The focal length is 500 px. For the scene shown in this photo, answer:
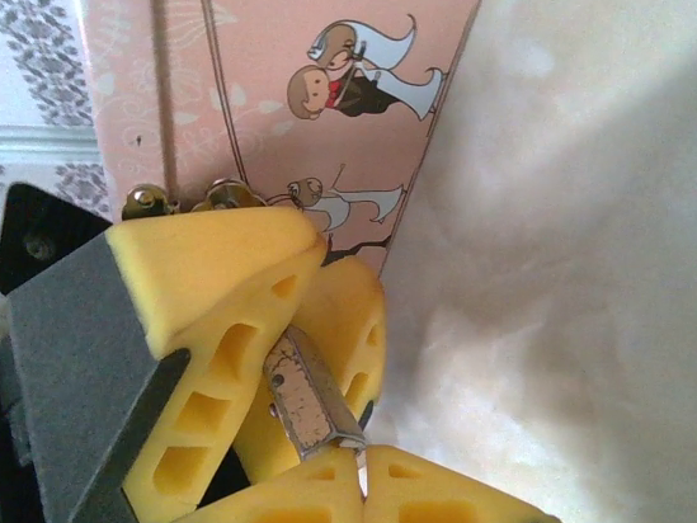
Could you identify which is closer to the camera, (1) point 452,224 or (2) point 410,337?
(1) point 452,224

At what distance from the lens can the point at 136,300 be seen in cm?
8.6

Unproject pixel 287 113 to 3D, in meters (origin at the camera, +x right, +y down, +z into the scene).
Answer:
(-0.015, -0.036, 0.124)

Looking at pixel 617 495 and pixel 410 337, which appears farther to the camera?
pixel 410 337

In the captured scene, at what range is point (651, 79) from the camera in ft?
0.247

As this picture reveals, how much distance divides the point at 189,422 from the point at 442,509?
45mm

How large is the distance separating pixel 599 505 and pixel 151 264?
0.299ft

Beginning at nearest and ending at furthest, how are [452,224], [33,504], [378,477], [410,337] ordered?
[378,477], [33,504], [452,224], [410,337]

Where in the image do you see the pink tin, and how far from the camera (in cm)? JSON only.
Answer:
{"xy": [268, 88], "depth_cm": 11.9}

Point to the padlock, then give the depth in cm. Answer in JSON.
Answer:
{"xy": [301, 403], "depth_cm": 9.2}

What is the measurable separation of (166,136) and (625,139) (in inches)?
3.80

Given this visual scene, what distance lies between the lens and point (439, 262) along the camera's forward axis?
140mm

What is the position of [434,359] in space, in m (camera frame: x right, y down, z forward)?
(0.025, 0.029, 0.146)

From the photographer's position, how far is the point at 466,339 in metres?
0.128

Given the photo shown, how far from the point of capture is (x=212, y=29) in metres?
0.107

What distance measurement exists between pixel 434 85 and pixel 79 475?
11.5 centimetres

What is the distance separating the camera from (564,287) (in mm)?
94

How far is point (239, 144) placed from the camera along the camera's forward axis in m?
0.127

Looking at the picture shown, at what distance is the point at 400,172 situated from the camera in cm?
14.7
